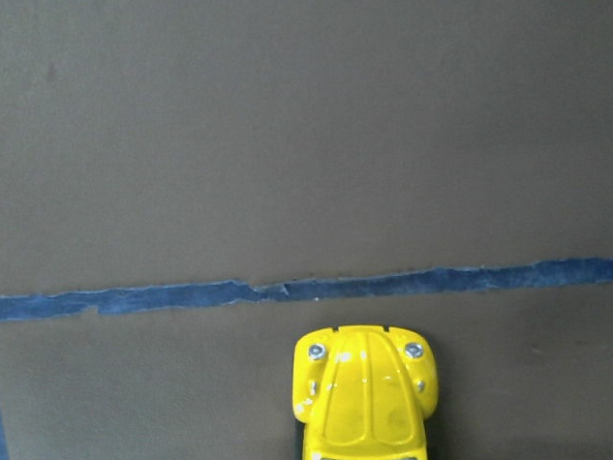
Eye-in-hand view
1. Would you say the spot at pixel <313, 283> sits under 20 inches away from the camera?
yep
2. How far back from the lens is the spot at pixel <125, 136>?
6 inches
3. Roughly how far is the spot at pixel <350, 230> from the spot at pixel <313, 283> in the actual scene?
1 inch
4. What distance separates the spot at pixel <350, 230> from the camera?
6 inches
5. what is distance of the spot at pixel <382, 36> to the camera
6 inches
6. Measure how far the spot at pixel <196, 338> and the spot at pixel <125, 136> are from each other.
3 inches
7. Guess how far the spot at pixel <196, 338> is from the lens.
6 inches
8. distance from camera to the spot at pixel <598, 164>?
6 inches
